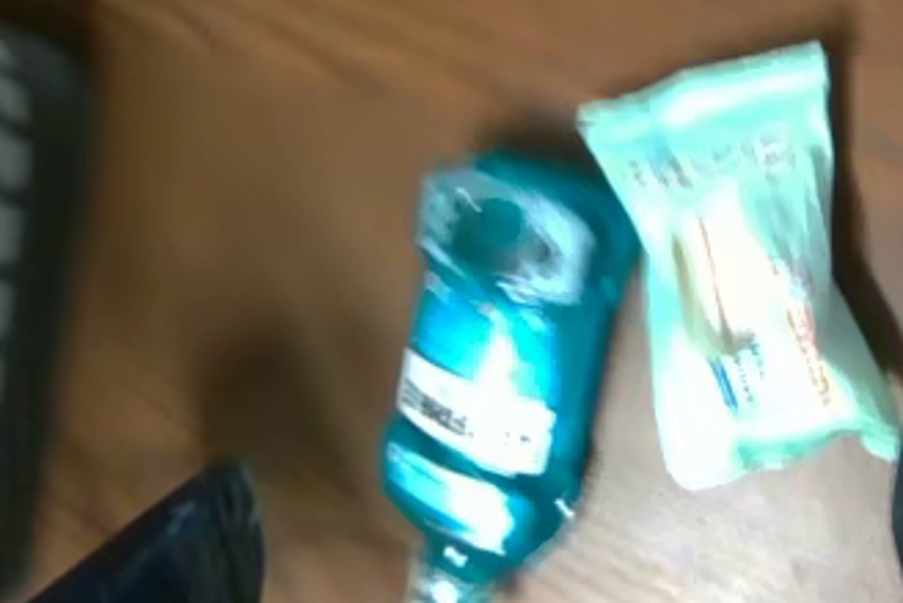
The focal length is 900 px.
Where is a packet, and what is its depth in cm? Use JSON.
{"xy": [711, 144], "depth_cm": 28.1}
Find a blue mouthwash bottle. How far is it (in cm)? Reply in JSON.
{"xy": [527, 235], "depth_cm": 29.8}
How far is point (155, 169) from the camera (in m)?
0.421
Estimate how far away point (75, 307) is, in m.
0.451
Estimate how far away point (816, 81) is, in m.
0.270
